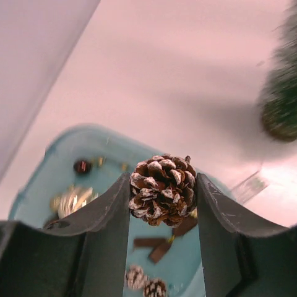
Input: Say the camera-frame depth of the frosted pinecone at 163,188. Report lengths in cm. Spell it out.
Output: thirteen centimetres
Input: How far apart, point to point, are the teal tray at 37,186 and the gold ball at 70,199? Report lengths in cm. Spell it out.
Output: eight centimetres
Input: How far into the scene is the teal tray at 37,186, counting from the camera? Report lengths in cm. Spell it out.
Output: forty-six centimetres
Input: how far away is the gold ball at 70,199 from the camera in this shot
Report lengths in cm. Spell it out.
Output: forty-four centimetres
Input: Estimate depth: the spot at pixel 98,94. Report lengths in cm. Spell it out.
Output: fifty-nine centimetres
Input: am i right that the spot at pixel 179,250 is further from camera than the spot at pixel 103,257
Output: yes
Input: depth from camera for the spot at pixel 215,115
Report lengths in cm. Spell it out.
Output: fifty-one centimetres
